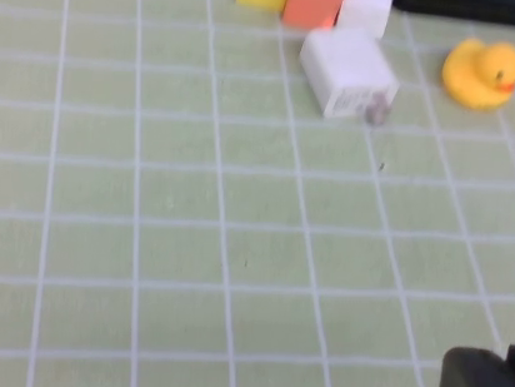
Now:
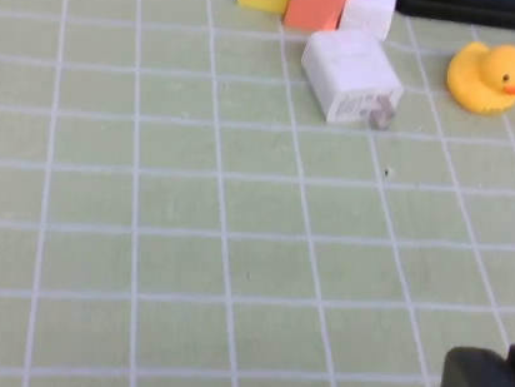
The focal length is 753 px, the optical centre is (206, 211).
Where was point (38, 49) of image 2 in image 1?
[44, 46]
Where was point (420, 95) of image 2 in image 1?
[416, 91]
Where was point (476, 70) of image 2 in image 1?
[471, 68]
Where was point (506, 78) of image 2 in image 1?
[500, 75]
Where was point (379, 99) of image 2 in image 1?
[375, 96]
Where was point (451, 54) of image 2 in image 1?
[447, 51]
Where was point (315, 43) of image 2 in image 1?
[313, 40]
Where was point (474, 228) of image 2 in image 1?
[466, 220]
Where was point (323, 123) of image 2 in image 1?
[320, 118]
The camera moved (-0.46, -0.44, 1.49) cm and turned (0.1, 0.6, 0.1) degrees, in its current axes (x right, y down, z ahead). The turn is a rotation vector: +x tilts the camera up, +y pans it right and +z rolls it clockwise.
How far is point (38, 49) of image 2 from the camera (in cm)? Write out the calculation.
In image 1: (44, 46)
Lens distortion: small
Without the rotation = (44, 46) rotated by (-0.1, -0.6, -0.1) degrees = (36, 47)
Disparity in x = 36 - 38 = -2 px, too small to triangulate
Depth: about 48.2 cm
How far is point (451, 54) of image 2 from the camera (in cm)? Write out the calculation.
In image 1: (447, 51)
Lens distortion: small
Without the rotation = (447, 51) rotated by (-0.1, -0.6, -0.1) degrees = (438, 52)
Disparity in x = 438 - 451 = -13 px
Pixels from centre = 438 - 206 = 232 px
Depth = (focal length * move right - pixels from centre * move ahead) / disparity = (753 * (-0.46) - 232 * 1.49) / (-13) = (-346.38 - 345.68) / (-13) = -692.06 / (-13) = 53.2 cm
